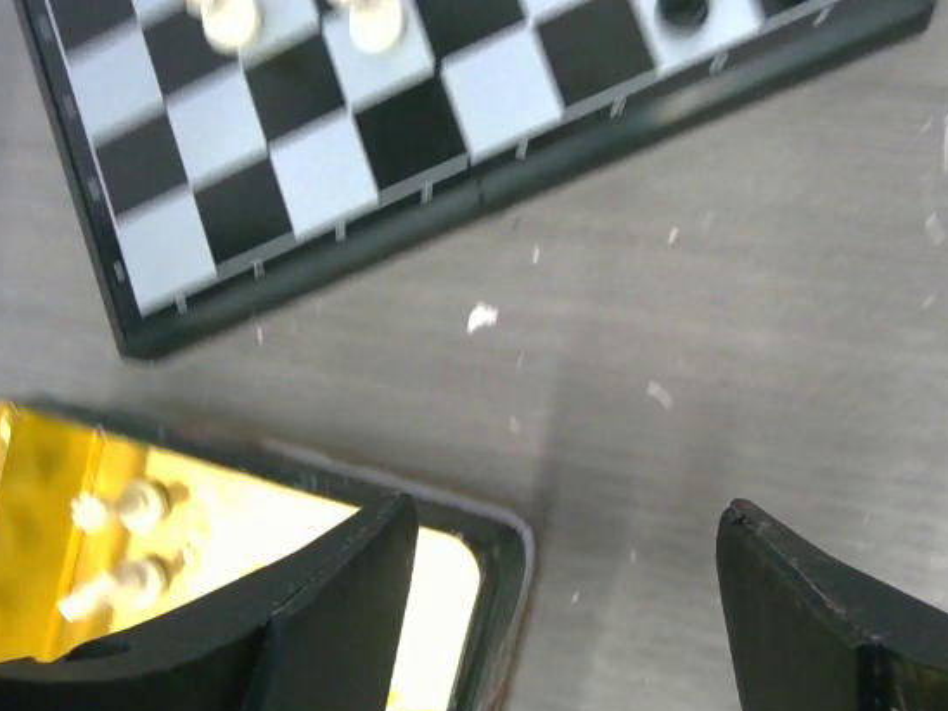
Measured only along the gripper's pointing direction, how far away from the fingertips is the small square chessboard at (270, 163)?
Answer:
0.145 meters forward.
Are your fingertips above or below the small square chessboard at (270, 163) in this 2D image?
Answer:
The fingertips appear below the small square chessboard at (270, 163) in the 2D image.
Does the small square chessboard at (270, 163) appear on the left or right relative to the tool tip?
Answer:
The answer is left.
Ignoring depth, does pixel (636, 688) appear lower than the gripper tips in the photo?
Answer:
Yes.
